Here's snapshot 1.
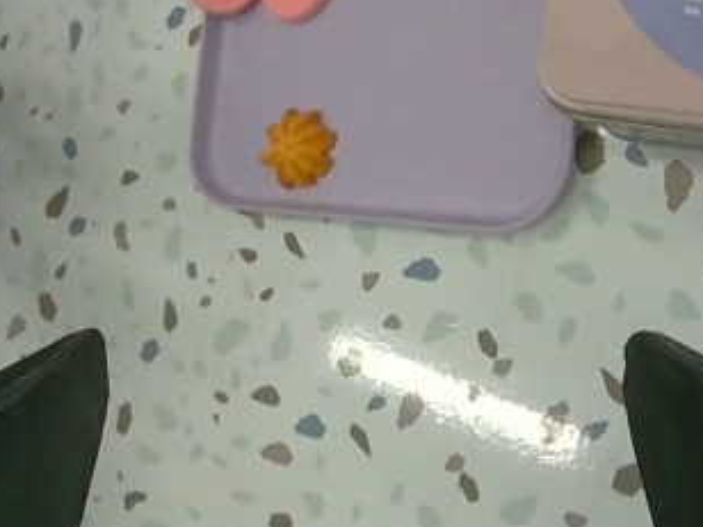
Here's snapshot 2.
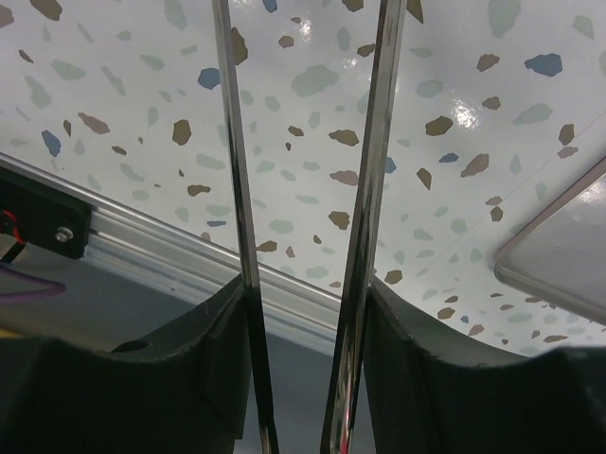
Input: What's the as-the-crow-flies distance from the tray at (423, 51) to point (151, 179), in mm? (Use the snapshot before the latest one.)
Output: 191 mm
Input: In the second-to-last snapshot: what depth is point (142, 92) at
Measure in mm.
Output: 541 mm
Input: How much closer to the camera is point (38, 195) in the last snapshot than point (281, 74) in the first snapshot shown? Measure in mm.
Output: 192 mm
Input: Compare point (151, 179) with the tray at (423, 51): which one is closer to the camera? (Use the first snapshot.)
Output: the tray at (423, 51)
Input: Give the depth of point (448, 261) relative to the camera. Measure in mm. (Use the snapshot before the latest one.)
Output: 424 mm
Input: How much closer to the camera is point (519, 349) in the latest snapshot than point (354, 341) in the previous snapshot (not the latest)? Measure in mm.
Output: 79 mm
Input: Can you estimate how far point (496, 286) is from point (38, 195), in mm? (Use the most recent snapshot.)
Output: 379 mm
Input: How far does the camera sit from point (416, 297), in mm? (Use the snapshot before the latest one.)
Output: 433 mm
